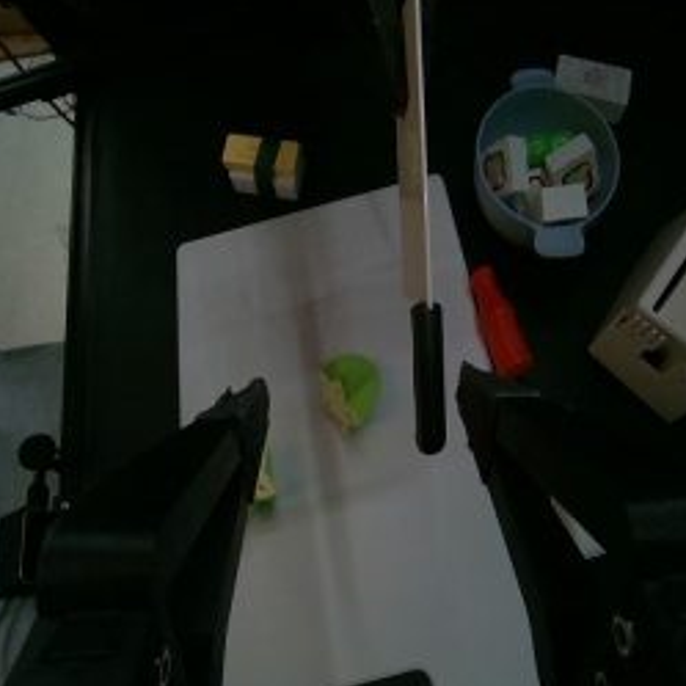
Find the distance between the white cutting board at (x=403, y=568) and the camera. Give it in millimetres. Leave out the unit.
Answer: 336
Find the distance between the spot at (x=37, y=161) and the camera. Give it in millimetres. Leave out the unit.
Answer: 1453
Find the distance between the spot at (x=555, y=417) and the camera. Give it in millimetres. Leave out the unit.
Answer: 102
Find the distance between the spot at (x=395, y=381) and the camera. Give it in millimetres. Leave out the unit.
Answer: 386
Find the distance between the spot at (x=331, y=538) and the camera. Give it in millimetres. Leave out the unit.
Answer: 348
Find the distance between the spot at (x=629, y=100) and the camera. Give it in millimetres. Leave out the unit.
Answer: 456
